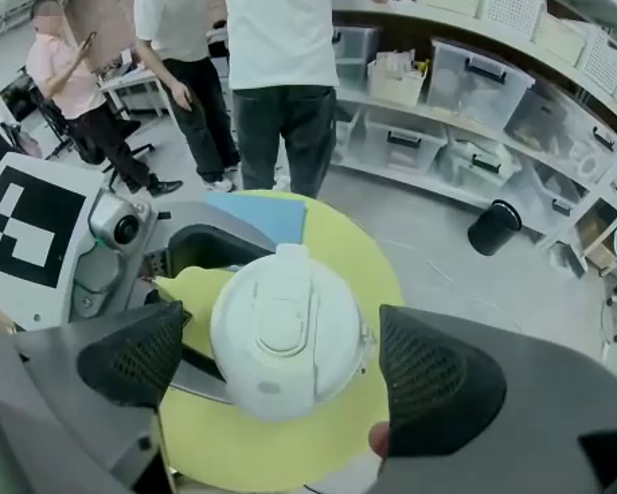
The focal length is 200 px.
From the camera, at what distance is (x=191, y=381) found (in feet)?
0.830

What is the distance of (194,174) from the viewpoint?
1.388 metres

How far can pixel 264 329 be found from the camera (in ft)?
0.329

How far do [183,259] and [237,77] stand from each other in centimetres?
55.8

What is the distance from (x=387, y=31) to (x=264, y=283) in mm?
1587

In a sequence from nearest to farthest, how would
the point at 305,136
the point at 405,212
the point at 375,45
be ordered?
the point at 305,136 → the point at 375,45 → the point at 405,212

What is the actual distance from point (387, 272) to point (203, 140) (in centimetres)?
116.8

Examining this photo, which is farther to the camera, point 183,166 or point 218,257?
point 183,166

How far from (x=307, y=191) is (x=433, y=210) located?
2.920ft

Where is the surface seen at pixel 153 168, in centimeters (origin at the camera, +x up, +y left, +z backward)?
(66.3, 139.2, -142.5)

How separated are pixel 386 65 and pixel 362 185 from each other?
0.725 m

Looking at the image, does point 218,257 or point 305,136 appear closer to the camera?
point 218,257

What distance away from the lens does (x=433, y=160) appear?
3.631 ft

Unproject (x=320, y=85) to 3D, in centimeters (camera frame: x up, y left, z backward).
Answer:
(44.1, -4.6, -45.7)

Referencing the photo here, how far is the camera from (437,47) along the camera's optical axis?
0.486 m

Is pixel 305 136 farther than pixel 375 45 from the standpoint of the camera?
No

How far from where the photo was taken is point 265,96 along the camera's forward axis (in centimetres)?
46.5

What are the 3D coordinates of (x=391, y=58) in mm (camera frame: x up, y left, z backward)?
(829, -417, -666)

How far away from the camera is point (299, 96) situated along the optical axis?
0.475m

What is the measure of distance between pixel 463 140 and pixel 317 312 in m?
1.211

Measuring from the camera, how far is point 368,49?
670 millimetres

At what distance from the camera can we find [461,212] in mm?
1193

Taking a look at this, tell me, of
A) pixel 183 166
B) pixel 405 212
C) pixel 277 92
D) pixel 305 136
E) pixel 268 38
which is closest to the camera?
pixel 268 38
